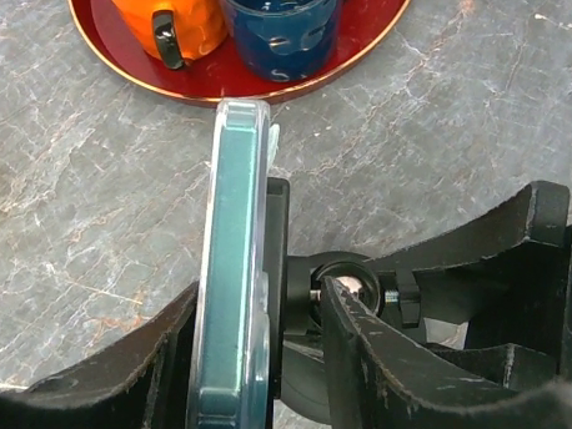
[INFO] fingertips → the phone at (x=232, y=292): 5.8 cm
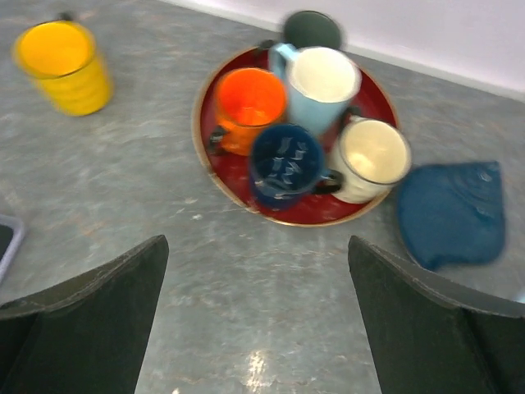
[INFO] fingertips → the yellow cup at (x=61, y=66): 44.3 cm
